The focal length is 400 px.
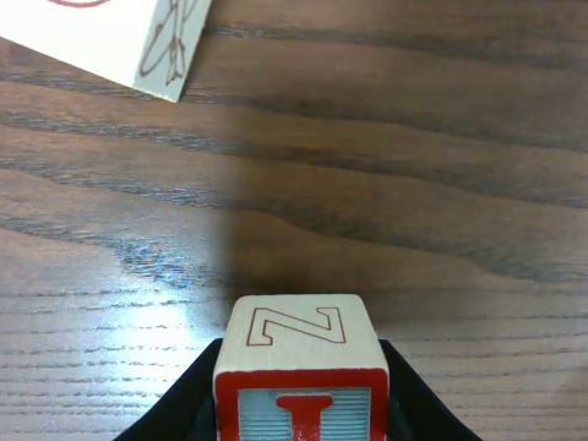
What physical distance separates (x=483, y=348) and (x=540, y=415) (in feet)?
0.092

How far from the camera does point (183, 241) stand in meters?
0.101

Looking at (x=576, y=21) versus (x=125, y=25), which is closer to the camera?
(x=125, y=25)

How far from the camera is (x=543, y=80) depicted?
0.094 metres

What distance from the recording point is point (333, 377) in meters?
0.065

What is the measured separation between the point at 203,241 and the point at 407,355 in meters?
0.062

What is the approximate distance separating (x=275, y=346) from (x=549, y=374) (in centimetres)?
8.5

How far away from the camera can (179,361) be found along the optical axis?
4.23 inches

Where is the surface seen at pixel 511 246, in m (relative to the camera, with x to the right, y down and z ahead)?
(0.056, 0.007, 0.102)

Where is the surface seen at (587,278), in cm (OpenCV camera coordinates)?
(7.8, 1.5, 10.3)

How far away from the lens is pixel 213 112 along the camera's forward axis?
0.313 ft

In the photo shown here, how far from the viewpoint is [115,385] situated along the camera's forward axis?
0.109 metres

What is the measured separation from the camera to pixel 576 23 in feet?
0.301

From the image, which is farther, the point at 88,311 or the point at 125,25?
the point at 88,311

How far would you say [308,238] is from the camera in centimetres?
10.1

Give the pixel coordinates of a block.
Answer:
(295, 349)

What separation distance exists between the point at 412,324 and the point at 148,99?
3.45 inches
